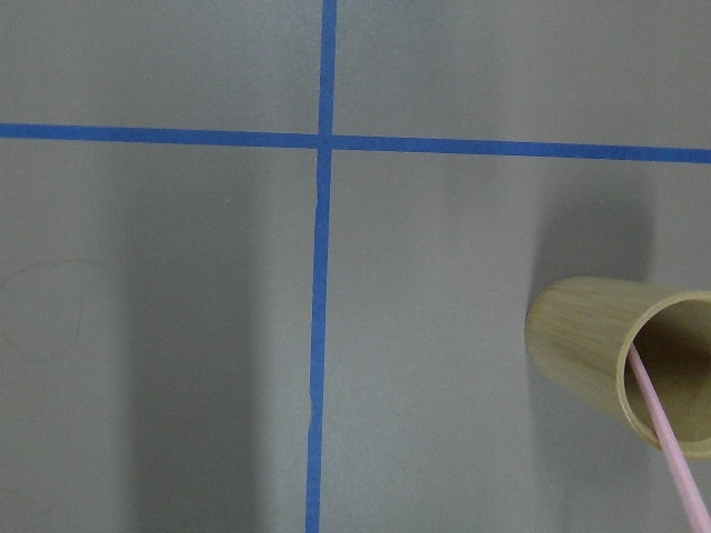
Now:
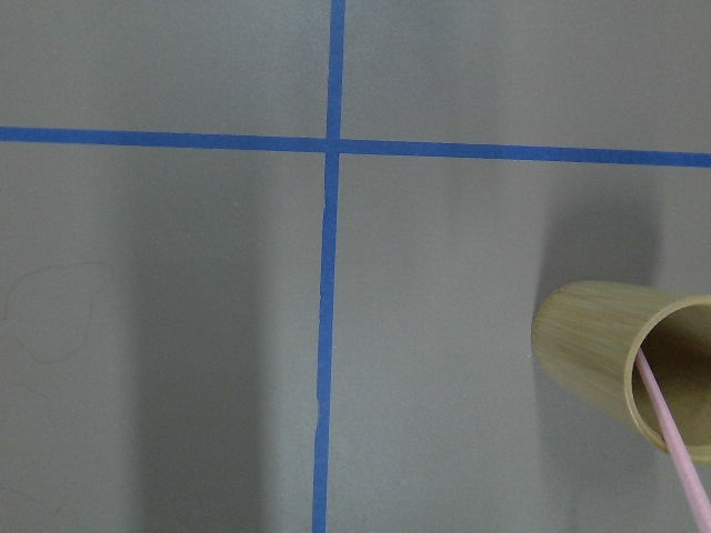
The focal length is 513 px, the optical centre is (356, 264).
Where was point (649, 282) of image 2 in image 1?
[642, 277]
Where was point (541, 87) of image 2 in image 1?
[534, 82]
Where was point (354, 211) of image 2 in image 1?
[347, 207]
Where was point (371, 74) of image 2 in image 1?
[363, 70]
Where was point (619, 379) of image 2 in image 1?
[611, 375]
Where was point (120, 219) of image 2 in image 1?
[111, 216]
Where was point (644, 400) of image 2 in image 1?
[637, 396]
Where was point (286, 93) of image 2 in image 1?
[277, 89]
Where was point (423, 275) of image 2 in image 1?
[417, 272]
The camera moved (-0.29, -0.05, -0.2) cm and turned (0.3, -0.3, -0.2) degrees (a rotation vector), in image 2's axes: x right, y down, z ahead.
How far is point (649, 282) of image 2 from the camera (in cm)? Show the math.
In image 1: (642, 277)
Lens distortion: small
With the camera's turn undone = (642, 277) rotated by (-0.3, 0.3, 0.2) degrees = (646, 281)
Disparity in x = 646 - 649 = -3 px, too small to triangulate
Depth by eye ~ 37.3 cm
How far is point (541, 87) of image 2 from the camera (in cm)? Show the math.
In image 1: (534, 82)
Lens distortion: small
With the camera's turn undone = (534, 82) rotated by (-0.3, 0.3, 0.2) degrees = (537, 85)
Disparity in x = 537 - 541 = -4 px, too small to triangulate
Depth by eye ~ 36.6 cm
